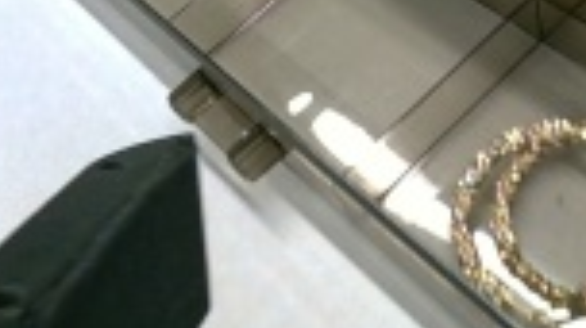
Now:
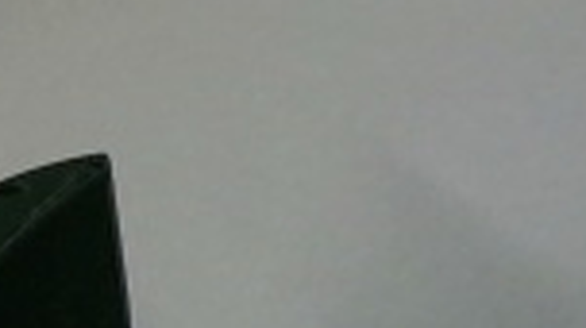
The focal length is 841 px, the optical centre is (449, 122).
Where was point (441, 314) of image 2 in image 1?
out of view
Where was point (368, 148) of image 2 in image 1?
out of view
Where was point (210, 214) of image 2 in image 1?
out of view
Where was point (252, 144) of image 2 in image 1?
out of view
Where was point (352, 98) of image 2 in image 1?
out of view
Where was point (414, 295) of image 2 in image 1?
out of view
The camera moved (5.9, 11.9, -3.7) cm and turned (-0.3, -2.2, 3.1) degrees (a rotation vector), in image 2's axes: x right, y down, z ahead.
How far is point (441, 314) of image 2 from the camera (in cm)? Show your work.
Same point in image 1: out of view, so can't triangulate
Estimated depth ≈ 12.7 cm
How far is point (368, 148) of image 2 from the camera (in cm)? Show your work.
Same point in image 1: out of view, so can't triangulate
Estimated depth ≈ 14.7 cm
